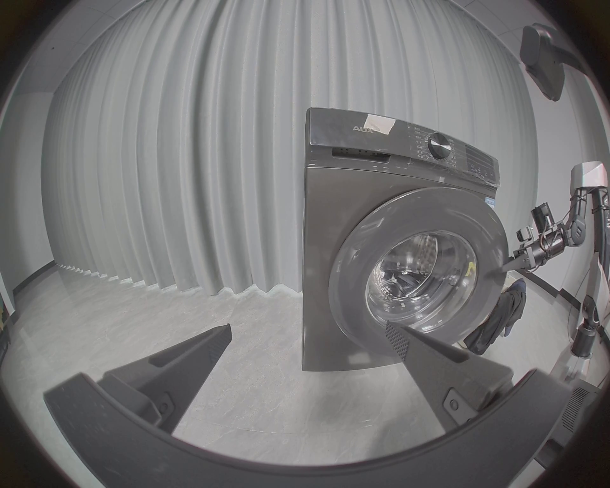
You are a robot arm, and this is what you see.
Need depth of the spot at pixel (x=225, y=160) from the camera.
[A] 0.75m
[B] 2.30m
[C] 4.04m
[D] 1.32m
[A]
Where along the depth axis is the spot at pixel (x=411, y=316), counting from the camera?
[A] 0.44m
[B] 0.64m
[A]
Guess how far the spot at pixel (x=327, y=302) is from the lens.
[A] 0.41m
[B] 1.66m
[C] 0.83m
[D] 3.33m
[A]
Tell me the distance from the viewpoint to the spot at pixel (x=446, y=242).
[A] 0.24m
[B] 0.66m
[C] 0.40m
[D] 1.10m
[C]
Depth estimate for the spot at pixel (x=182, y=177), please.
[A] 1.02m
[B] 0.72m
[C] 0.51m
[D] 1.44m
[B]
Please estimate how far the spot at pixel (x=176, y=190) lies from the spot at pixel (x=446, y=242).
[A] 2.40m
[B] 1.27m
[B]
